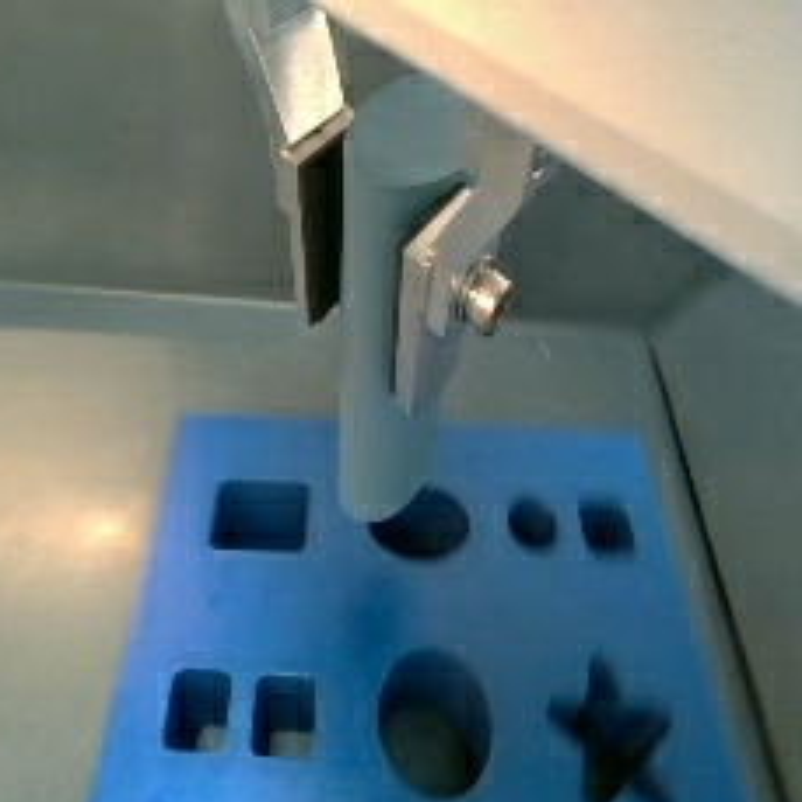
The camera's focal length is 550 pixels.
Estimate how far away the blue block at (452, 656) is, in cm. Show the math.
Actual size ~ 22.7 cm
Opposite edges: (124, 656), (698, 656)
Size in pixels = 698 - 124 = 574 px
Depth = focal length * actual size / size in pixels = 550 * 22.7 / 574 = 21.8 cm
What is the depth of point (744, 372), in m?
0.30
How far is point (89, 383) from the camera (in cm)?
35.3
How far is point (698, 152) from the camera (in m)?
0.06
